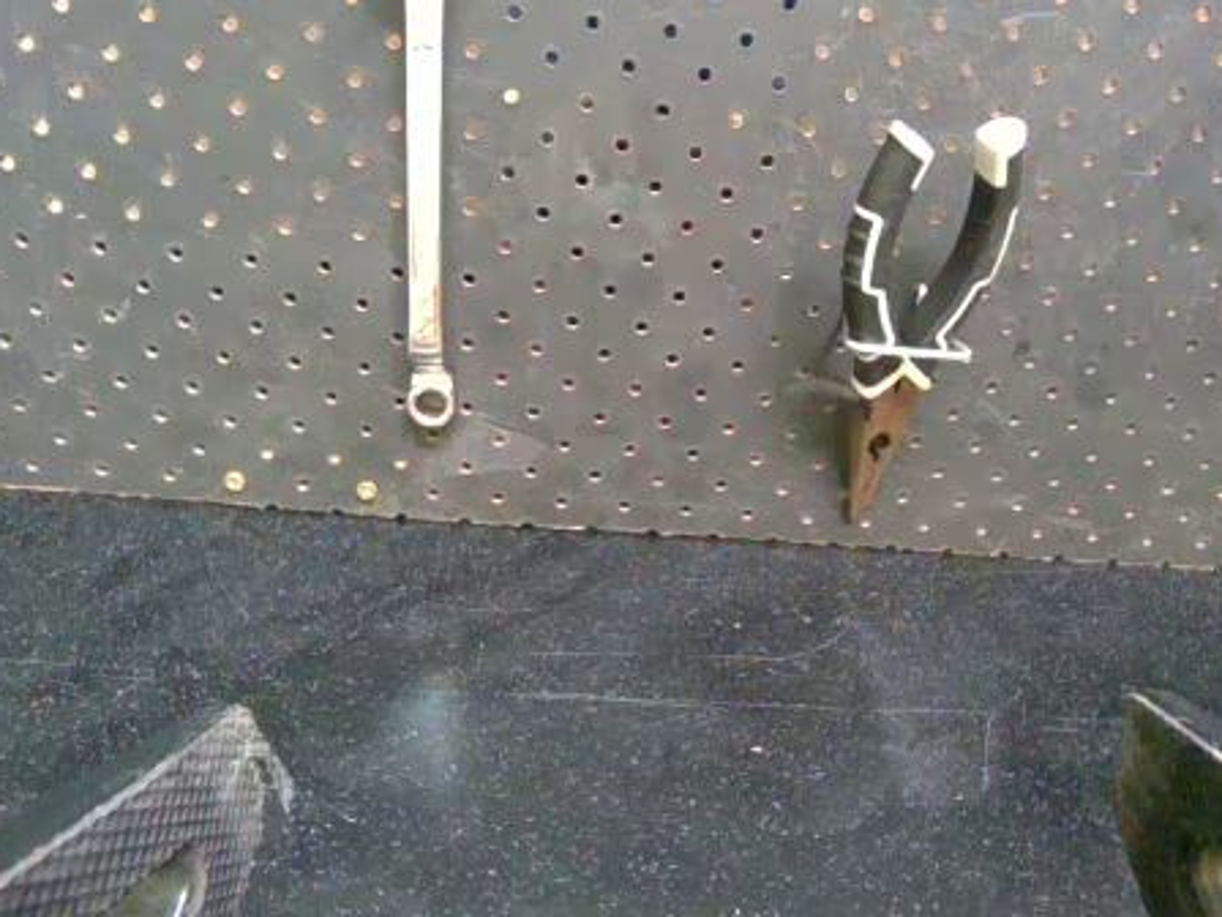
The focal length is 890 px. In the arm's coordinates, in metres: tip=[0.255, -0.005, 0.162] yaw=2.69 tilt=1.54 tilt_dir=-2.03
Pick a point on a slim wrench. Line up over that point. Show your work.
Slim wrench: at (424, 181)
Going straight down, the gripper lands: below the image
Error right in the image: about -0.099 m
Error up in the image: about 0.234 m
Image right, in the arm's axes = (cos(yaw), sin(yaw)) = (cos(2.69), sin(2.69)) = (-0.900, 0.436)
Image up, in the arm's axes = (-sin(yaw), cos(yaw)) = (-0.436, -0.900)
Move = error right * image right + error up * image up = -0.099 * (-0.900, 0.436) + 0.234 * (-0.436, -0.900) = (-0.013, -0.254) m
Target = tip + move = (0.255, -0.005) + (-0.013, -0.254) = (0.242, -0.259) m
Distance to move = sqrt((-0.013)^2 + (-0.254)^2) = 0.254 m
Lined up already (within 0.02 m)? 0.254 >= 0.02, so no
